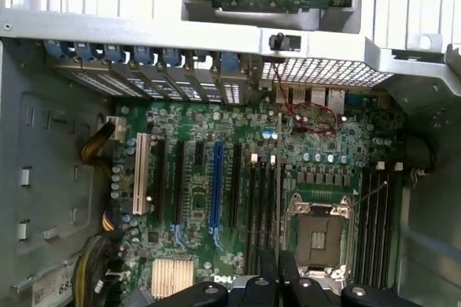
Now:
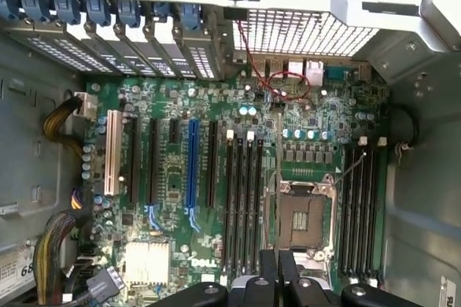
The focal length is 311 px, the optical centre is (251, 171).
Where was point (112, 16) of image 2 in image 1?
[155, 55]
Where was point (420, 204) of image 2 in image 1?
[436, 229]
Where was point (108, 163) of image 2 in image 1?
[136, 183]
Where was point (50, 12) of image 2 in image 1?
[98, 51]
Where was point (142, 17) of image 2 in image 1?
[183, 57]
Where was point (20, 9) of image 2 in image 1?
[71, 48]
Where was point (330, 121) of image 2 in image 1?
[348, 145]
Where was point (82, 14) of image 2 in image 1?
[127, 53]
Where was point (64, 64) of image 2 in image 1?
[98, 91]
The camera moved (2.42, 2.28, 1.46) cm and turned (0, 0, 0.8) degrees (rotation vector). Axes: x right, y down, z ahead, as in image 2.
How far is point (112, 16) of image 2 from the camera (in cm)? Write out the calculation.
Match in image 1: (155, 55)
Lens distortion: small
Corrected for the turn = (155, 55) rotated by (0, 0, -0.8) degrees = (153, 56)
Shift in x = 153 − 112 = 41 px
Pixels from centre = 153 − 251 = -98 px
Depth = (focal length × move right − pixels from centre × move ahead) ÷ shift = (311 × 2.42 − (-98) × 1.46) ÷ 41 = (752.62 − (-143.08)) ÷ 41 = 895.7 ÷ 41 = 21.8 cm
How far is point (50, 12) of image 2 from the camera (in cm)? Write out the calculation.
Match in image 1: (98, 51)
Lens distortion: small
Corrected for the turn = (98, 51) rotated by (0, 0, -0.8) degrees = (96, 53)
Shift in x = 96 − 50 = 46 px
Pixels from centre = 96 − 251 = -155 px
Depth = (focal length × move right − pixels from centre × move ahead) ÷ shift = (311 × 2.42 − (-155) × 1.46) ÷ 46 = (752.62 − (-226.3)) ÷ 46 = 978.92 ÷ 46 = 21.3 cm
